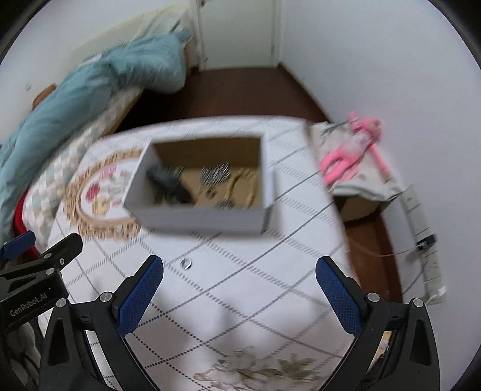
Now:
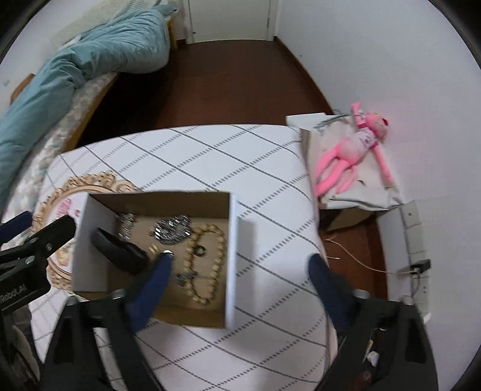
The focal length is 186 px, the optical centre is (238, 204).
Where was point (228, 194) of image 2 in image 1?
[259, 138]
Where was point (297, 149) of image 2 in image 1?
[304, 132]
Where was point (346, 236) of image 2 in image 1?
[356, 231]
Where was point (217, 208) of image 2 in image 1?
[249, 156]
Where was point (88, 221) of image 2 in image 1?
[146, 159]
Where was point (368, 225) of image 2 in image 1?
[373, 221]
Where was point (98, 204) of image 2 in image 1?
[154, 150]
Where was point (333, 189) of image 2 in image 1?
[338, 181]
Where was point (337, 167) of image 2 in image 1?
[340, 165]
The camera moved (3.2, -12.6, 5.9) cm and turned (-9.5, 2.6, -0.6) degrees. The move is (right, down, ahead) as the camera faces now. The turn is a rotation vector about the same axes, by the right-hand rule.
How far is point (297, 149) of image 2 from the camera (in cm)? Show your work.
Same point in image 1: (304, 132)
Lens distortion: too large to triangulate
Estimated depth ~ 27.8 cm
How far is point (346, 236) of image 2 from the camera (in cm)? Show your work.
Same point in image 1: (356, 231)
Lens distortion: too large to triangulate
Estimated depth ~ 65.8 cm
